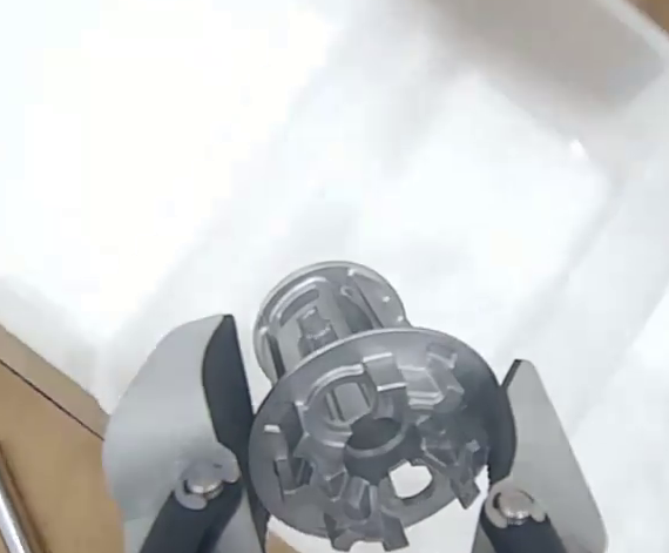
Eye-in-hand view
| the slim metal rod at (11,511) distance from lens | 12 inches |
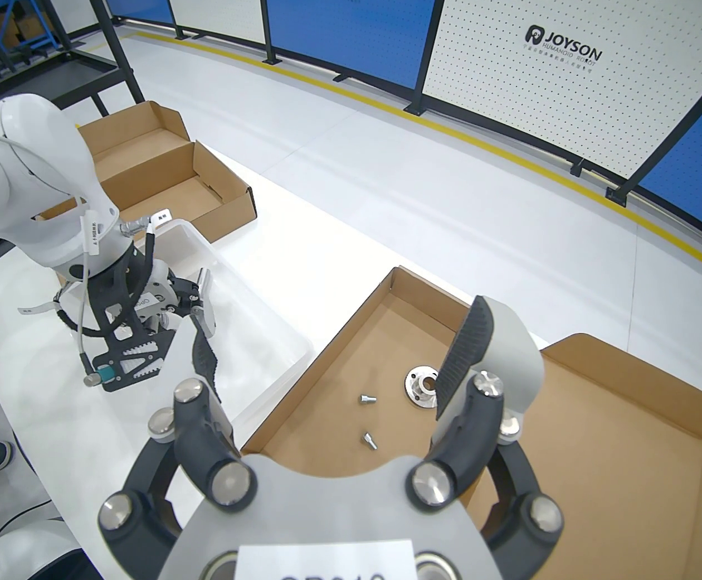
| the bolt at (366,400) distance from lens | 14 inches |
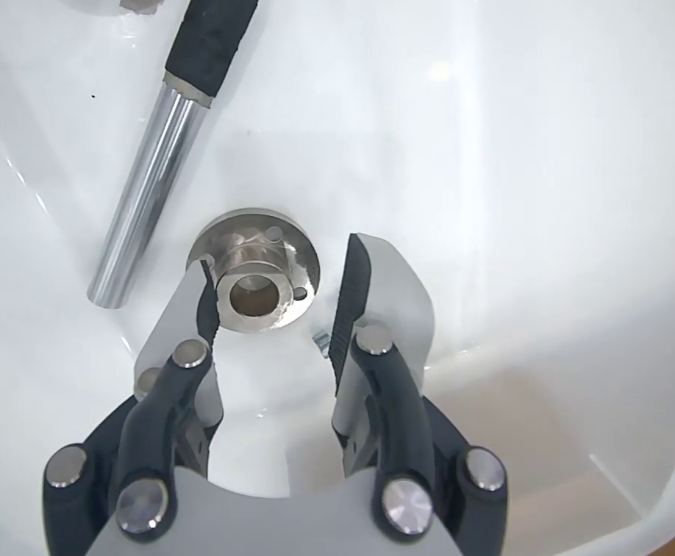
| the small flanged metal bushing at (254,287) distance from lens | 6 inches |
